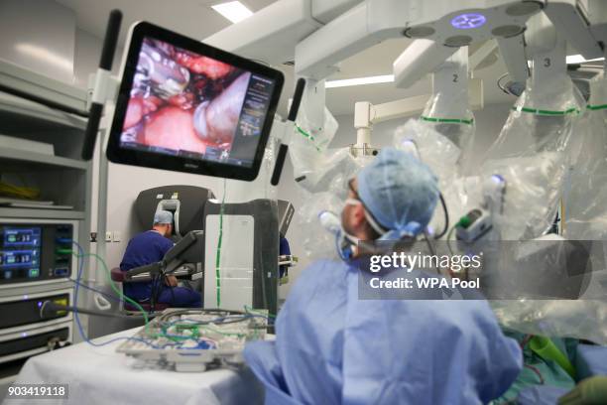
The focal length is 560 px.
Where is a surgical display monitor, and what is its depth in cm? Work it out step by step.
Location: (192, 106)
Opposite edges: (121, 86), (270, 128)
Size in pixels = sqrt((270 - 121)^2 + (128 - 86)^2) = 155 px
Physical size: about 48.6 cm
Distance from the camera = focal length * physical size / size in pixels = 560 * 48.6 / 155 = 175.6 cm
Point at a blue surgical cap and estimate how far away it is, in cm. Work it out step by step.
Location: (398, 193)
Opposite edges: (382, 149), (414, 235)
Size in pixels = sqrt((414 - 382)^2 + (235 - 149)^2) = 92 px
Physical size: about 25.1 cm
Distance from the camera = focal length * physical size / size in pixels = 560 * 25.1 / 92 = 152.8 cm
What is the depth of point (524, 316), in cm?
182.0
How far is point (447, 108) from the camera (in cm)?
230.3
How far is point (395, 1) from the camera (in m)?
1.817
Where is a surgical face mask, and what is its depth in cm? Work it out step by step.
Location: (339, 234)
Opposite edges: (324, 210), (351, 257)
Size in pixels = sqrt((351 - 324)^2 + (257 - 210)^2) = 54 px
Physical size: about 15.7 cm
Distance from the camera = focal length * physical size / size in pixels = 560 * 15.7 / 54 = 162.8 cm
